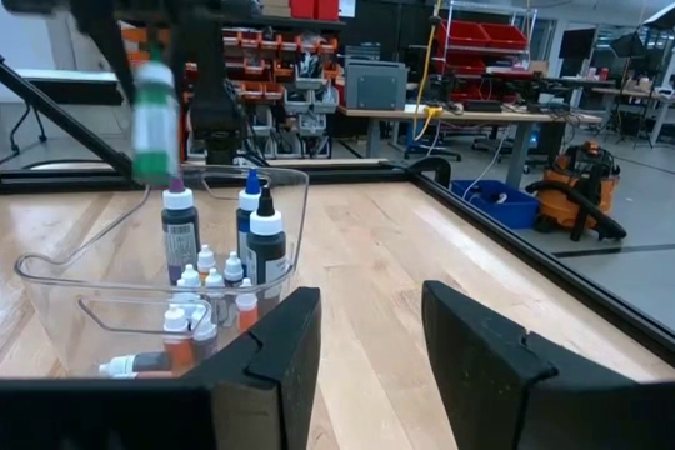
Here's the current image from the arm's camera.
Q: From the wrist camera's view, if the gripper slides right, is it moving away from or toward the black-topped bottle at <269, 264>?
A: away from
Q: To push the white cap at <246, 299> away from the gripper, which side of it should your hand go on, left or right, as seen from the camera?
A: right
